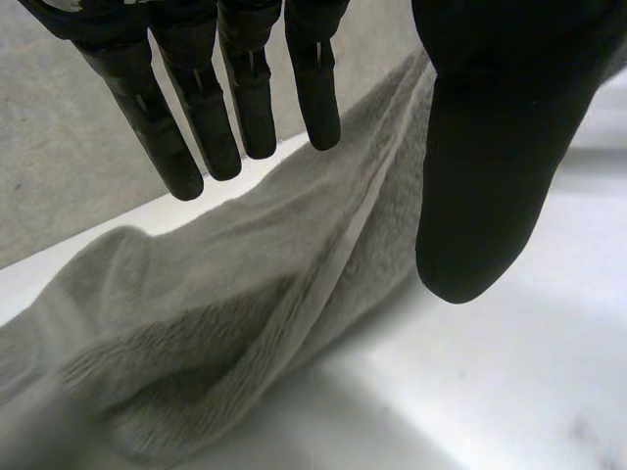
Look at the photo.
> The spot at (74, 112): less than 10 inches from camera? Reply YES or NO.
NO
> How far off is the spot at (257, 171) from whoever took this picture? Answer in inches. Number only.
24.9
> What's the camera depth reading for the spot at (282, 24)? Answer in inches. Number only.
28.7
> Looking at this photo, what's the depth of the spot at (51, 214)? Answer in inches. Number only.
23.5
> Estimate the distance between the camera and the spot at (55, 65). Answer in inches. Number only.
21.8
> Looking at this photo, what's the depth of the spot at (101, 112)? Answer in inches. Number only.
23.7
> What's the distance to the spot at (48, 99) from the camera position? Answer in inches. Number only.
22.0
